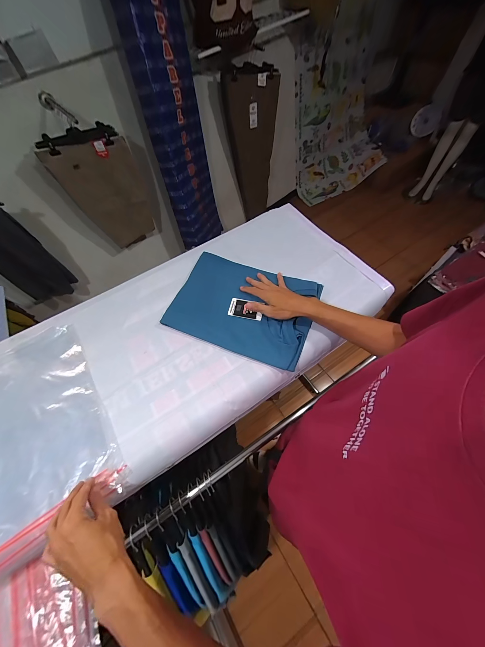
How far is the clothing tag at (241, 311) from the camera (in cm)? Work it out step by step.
Opposite edges: (228, 308), (262, 315)
Real span ≈ 8.5 cm
Span in pixels = √((262 − 228)² + (315 − 308)²) = 35 px
Focal length ≈ 230 px
Distance from the camera = focal length × real span / span in pixels = 230 × 8.5 / 35 = 55.9 cm
